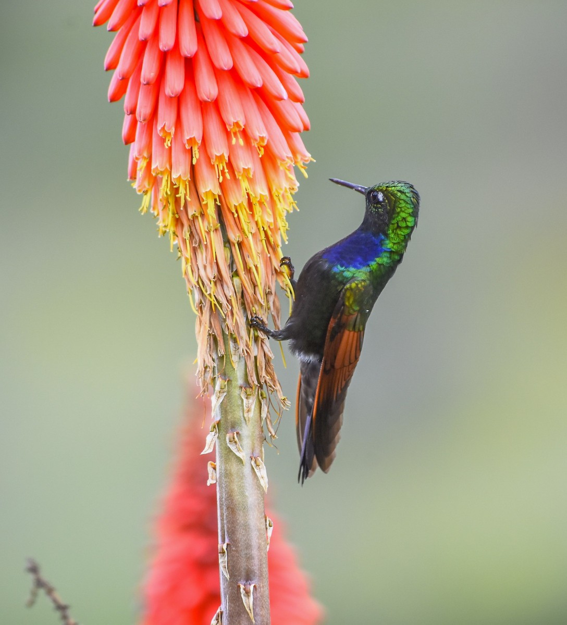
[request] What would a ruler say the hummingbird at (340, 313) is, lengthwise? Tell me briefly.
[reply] My estimate is 4.4 in.
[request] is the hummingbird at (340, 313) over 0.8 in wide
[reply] Yes
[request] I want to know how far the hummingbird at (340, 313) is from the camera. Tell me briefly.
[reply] Looks like 15.6 in.
